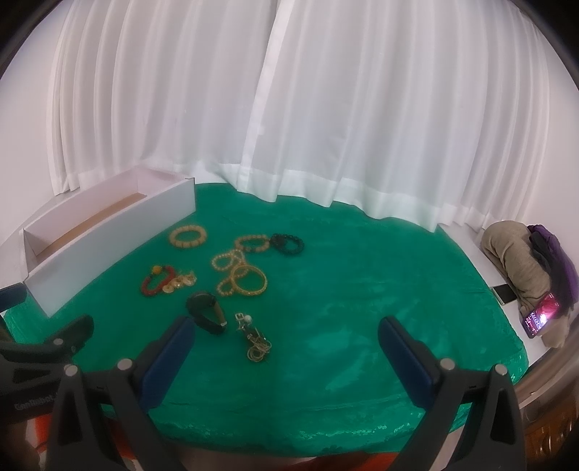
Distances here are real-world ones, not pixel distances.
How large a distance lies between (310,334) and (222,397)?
0.527ft

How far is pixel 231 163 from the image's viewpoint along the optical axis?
684mm

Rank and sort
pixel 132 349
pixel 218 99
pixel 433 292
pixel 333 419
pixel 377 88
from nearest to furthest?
pixel 333 419 < pixel 132 349 < pixel 433 292 < pixel 377 88 < pixel 218 99

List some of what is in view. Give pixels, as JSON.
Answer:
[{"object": "lit phone", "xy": [541, 315]}, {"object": "chain", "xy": [255, 342]}]

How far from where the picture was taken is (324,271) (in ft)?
1.46

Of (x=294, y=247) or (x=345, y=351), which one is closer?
(x=345, y=351)

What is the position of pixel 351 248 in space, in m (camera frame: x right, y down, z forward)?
(0.159, -0.004, 0.521)

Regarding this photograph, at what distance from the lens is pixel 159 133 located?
2.070 ft

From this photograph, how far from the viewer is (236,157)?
26.38 inches

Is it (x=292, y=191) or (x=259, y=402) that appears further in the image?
(x=292, y=191)

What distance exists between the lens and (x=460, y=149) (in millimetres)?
541

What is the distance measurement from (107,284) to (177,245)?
18.1cm

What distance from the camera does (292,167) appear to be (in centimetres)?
67.6

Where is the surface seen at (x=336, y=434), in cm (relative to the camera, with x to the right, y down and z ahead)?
(6.0, 22.0, 19.3)

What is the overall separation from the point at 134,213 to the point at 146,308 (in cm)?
21.5

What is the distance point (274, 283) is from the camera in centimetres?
40.4

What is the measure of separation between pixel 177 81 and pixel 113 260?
0.60 metres

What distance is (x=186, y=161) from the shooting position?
0.67m
